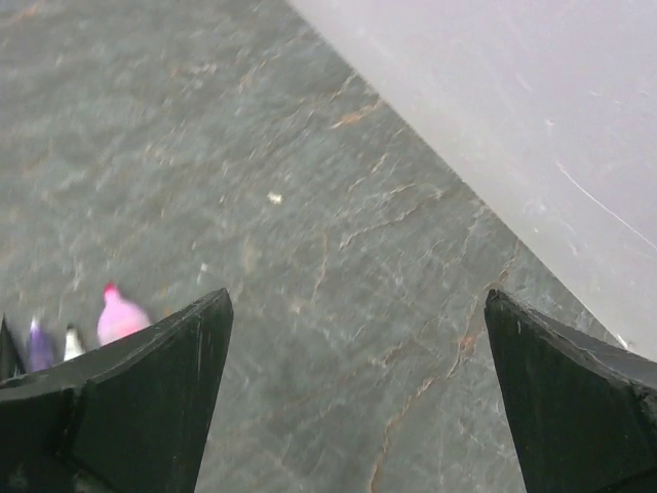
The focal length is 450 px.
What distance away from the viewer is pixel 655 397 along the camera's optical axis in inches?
2.36

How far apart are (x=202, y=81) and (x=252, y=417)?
0.268 meters

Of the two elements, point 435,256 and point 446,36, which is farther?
point 446,36

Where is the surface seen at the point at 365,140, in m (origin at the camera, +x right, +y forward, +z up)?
(0.031, 0.361, 0.087)

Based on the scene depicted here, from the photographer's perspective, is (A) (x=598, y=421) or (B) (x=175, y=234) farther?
(B) (x=175, y=234)

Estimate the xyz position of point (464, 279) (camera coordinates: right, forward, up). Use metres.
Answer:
(0.093, 0.295, -0.023)

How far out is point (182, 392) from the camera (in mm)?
111

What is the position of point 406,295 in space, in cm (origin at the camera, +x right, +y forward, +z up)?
(5.0, 28.0, -3.1)

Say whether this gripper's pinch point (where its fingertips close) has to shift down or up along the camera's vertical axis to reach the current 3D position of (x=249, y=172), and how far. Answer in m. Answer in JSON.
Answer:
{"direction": "up", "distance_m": 0.069}

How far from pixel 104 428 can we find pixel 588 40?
327 millimetres

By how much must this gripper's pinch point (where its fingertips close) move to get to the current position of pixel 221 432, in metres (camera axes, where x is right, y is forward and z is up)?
(-0.061, 0.066, -0.072)

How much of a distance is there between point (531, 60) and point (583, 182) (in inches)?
3.81

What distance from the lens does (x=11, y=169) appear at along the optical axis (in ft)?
0.928

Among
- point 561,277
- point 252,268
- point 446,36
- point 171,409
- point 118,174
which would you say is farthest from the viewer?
point 446,36

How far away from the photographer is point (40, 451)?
0.064 m

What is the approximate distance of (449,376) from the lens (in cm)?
25.1

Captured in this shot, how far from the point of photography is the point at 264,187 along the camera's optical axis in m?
0.311

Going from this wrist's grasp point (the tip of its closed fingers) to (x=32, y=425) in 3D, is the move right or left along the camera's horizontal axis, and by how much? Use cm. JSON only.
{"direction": "left", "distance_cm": 5.0}

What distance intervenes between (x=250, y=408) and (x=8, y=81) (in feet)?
0.940

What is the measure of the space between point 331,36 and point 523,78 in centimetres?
22.6

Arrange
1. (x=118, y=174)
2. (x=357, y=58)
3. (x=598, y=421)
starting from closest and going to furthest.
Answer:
(x=598, y=421) < (x=118, y=174) < (x=357, y=58)

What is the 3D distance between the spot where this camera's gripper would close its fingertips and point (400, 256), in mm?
153

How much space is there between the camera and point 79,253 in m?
0.258

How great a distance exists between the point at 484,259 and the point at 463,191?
0.065m

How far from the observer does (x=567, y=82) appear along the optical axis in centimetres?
29.4

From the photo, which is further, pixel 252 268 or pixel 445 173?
pixel 445 173

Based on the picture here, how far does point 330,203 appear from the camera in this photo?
31.3 centimetres
